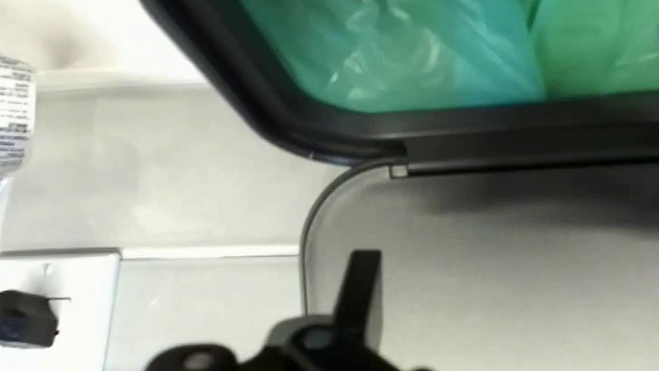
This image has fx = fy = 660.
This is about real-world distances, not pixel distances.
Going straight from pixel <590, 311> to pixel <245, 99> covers 11.4 centimeters.
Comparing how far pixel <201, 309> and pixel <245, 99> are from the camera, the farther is pixel <201, 309>.
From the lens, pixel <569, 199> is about 19.2 centimeters away.
